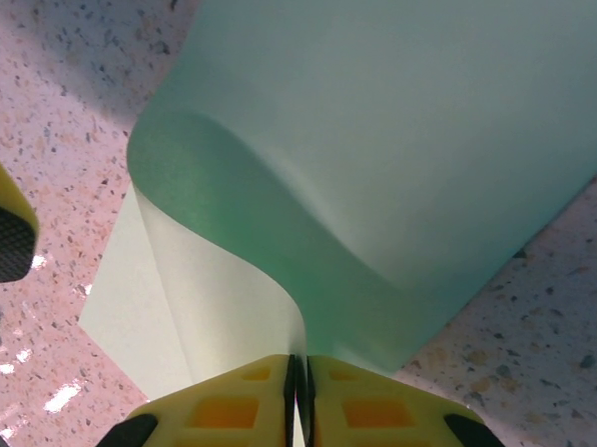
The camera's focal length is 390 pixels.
dist the surface at 161,232 to the surface at 272,68 = 61mm
dist the surface at 247,169 to the surface at 181,123 = 25mm
dist the surface at 67,36 to the surface at 260,123 = 74mm
